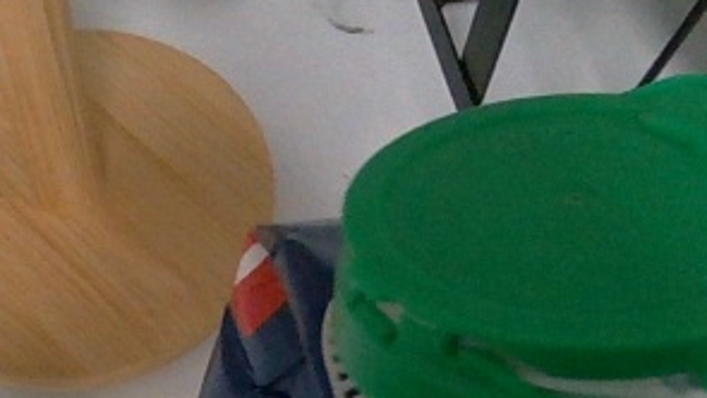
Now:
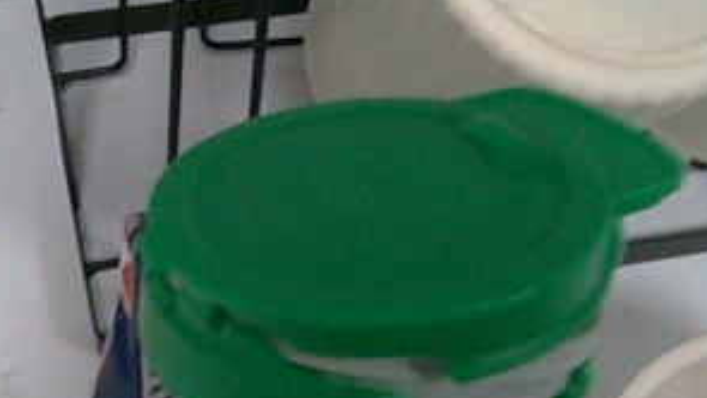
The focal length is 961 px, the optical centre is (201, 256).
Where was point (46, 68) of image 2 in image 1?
out of view
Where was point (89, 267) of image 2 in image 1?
hidden
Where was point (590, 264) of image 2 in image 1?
on the gripper
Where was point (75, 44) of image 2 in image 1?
out of view
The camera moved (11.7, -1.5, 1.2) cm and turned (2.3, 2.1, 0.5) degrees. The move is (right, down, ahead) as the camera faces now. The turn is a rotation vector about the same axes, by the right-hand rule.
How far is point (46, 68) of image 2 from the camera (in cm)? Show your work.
Match in image 1: out of view, so can't triangulate
Depth ≈ 33.9 cm
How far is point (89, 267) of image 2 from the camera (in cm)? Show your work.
Match in image 1: hidden, so can't triangulate
Depth ≈ 29.6 cm
